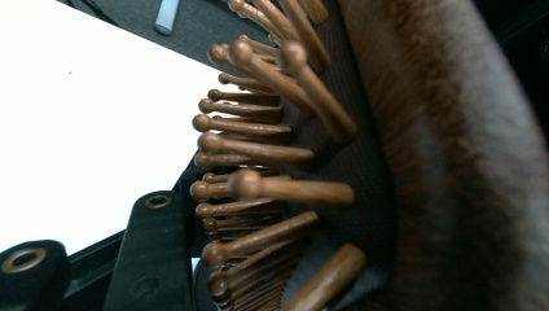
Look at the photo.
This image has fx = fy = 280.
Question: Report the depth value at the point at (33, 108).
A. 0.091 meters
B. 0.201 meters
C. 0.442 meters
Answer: B

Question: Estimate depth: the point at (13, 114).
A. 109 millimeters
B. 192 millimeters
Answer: B

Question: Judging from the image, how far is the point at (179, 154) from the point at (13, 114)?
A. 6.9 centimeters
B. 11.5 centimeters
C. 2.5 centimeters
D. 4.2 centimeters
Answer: B

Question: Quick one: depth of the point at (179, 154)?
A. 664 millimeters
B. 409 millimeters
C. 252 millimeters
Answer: C

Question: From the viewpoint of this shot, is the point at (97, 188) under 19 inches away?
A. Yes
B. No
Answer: A

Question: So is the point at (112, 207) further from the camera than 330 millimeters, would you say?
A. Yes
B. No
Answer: B

